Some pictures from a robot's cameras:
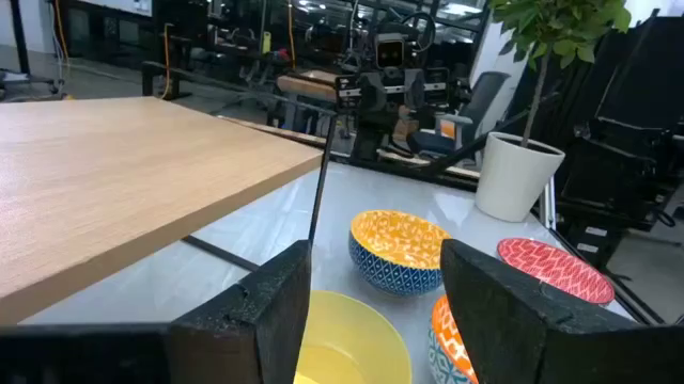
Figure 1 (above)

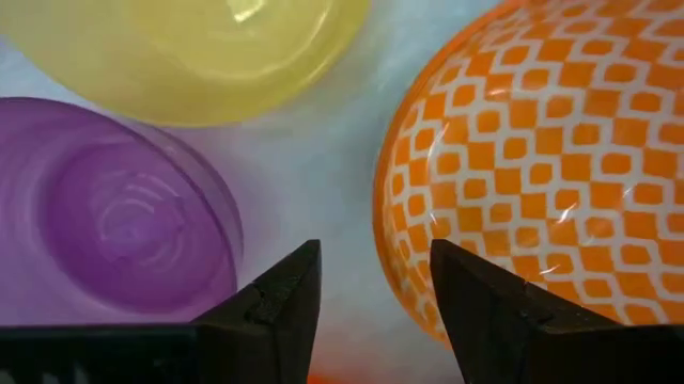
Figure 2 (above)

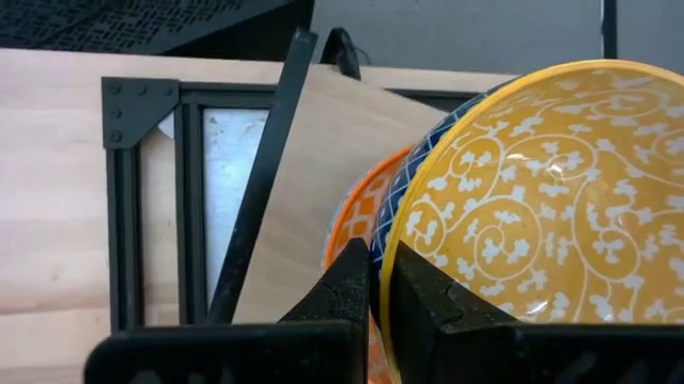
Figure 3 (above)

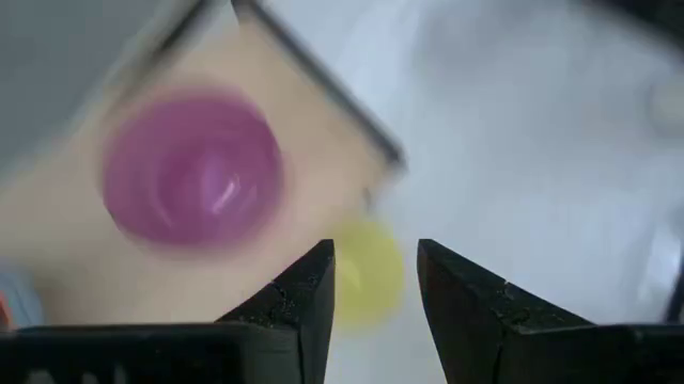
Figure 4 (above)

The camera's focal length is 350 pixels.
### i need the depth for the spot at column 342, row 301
The spot at column 342, row 301 sits about 18.5 inches away.

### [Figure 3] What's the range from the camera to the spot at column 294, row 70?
Somewhere near 6.2 inches.

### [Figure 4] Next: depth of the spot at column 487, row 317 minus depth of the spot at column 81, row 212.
My estimate is -8.1 inches.

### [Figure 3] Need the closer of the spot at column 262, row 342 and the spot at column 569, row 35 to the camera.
The nearer one is the spot at column 262, row 342.

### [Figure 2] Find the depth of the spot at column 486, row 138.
Close to 5.7 inches.

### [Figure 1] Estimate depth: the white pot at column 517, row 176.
I'd estimate 24.8 inches.

